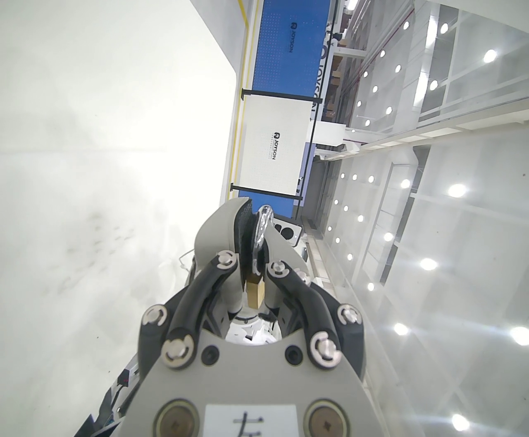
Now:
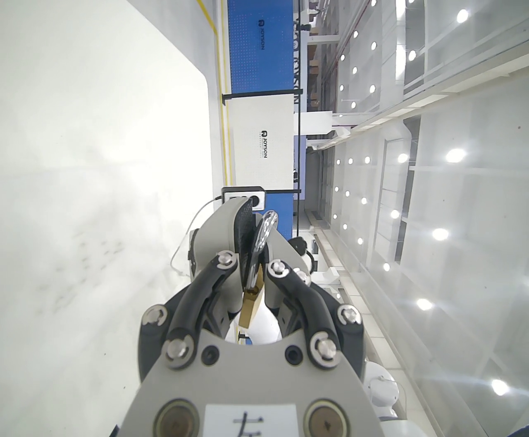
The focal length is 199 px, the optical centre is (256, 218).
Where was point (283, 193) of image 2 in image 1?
[284, 198]
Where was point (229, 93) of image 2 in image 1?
[250, 89]
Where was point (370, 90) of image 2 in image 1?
[387, 111]
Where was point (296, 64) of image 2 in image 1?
[319, 72]
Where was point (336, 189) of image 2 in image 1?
[335, 202]
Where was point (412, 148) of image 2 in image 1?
[417, 175]
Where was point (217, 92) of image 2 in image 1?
[238, 86]
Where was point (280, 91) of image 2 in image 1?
[300, 96]
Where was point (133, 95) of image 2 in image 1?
[168, 84]
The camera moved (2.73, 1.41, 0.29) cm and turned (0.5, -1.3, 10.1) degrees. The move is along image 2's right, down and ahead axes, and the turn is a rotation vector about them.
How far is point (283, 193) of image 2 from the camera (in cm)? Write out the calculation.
In image 1: (284, 198)
Lens distortion: small
With the camera's turn undone = (284, 198) rotated by (-0.5, 1.3, -10.1) degrees = (285, 195)
Shift in x = 285 - 283 = 2 px, too small to triangulate
Estimated depth ≈ 314.0 cm
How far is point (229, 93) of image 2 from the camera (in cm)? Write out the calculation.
In image 1: (250, 89)
Lens distortion: small
With the camera's turn undone = (250, 89) rotated by (-0.5, 1.3, -10.1) degrees = (232, 94)
Shift in x = 232 - 229 = 3 px, too small to triangulate
Estimated depth ≈ 277.0 cm
